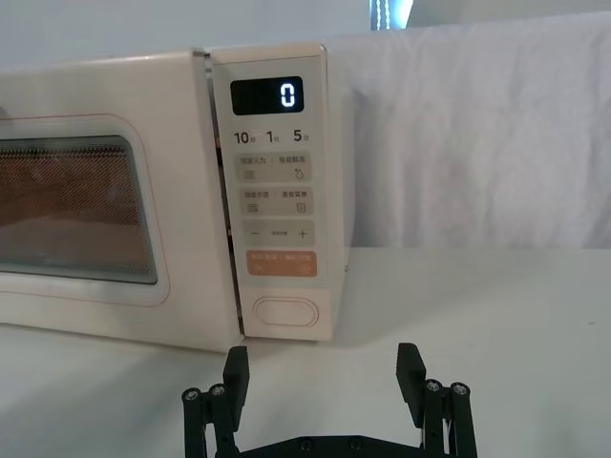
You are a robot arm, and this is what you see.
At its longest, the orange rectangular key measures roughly 58 millimetres.
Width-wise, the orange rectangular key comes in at 22 millimetres.
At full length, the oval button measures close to 57 millimetres.
